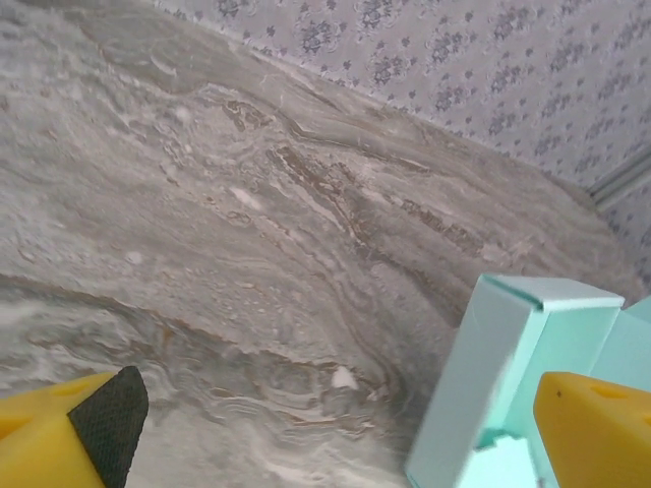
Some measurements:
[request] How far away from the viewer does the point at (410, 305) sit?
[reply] ~385 mm
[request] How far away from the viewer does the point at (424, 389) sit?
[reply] ~337 mm
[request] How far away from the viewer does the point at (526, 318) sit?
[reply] ~210 mm
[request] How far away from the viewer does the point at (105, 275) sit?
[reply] ~270 mm
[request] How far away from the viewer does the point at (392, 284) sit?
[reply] ~390 mm
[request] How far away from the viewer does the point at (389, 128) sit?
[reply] ~559 mm
